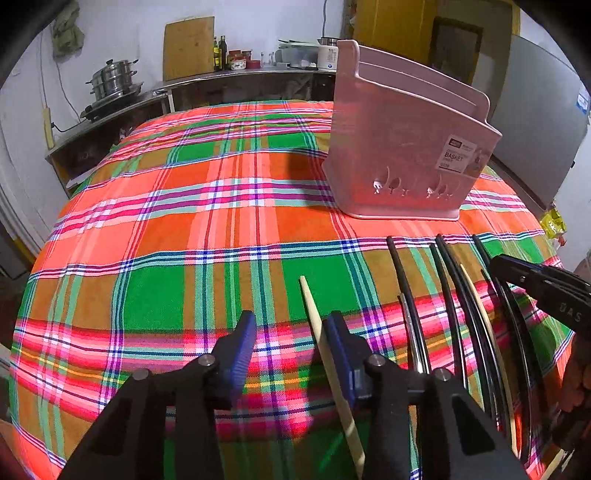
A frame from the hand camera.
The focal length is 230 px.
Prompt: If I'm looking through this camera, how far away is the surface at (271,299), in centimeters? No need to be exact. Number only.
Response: 13

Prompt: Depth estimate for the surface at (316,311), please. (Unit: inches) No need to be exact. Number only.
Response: 5

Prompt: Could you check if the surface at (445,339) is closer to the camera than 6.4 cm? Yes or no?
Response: No.

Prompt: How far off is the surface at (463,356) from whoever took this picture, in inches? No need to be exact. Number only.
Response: 4

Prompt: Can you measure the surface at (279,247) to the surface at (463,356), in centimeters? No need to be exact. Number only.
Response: 15

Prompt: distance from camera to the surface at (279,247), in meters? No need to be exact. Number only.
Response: 0.15

